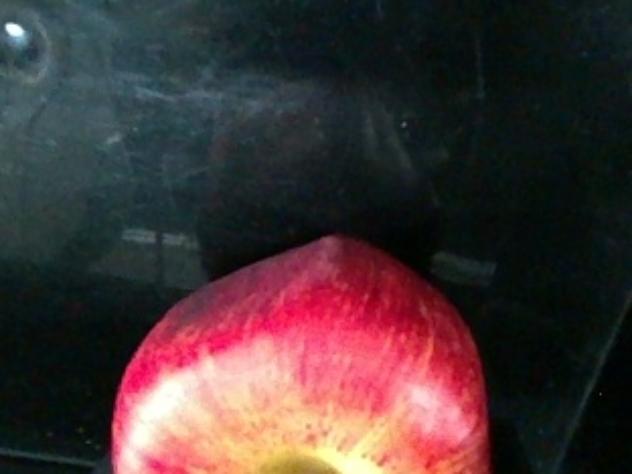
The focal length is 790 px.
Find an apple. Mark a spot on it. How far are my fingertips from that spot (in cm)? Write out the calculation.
Where the fingertips would meet: pixel (321, 457), depth ≈ 16.4 cm
Apple: pixel (304, 434), depth ≈ 12.3 cm
Forward = object depth - fingertip depth = 12.3 - 16.4 = -4.1 cm
Right of the fingertips ≈ 0.0 cm
Down from the fingertips ≈ -1.9 cm
Straight-line distance = sqrt(forward^2 + right^2 + down^2) = sqrt((-4.1)^2 + 0.0^2 + (-1.9)^2) = 4.5 cm
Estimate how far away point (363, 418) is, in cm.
12.3
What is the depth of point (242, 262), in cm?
18.4
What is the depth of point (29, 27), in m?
0.159
